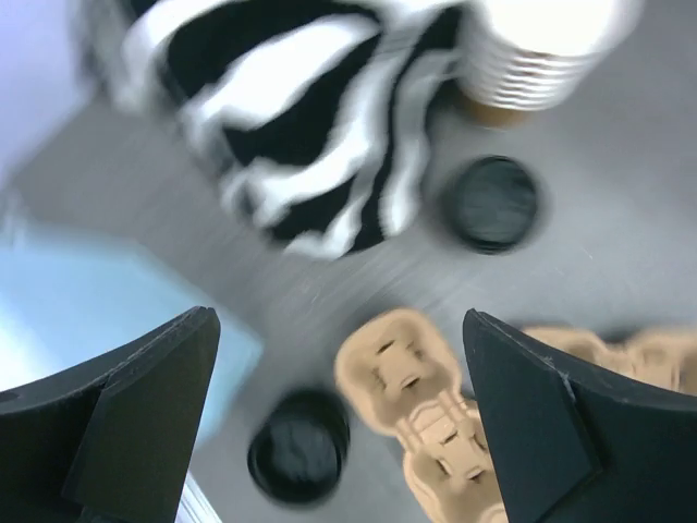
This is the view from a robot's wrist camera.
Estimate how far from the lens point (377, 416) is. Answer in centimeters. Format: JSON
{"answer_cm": 39.6}

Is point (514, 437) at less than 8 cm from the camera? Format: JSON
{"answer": false}

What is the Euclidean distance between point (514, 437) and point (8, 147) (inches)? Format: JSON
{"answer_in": 25.9}

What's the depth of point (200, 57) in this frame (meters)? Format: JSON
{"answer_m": 0.365}

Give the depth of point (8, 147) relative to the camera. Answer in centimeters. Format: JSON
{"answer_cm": 52.7}

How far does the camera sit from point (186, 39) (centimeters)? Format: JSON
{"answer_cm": 36.4}

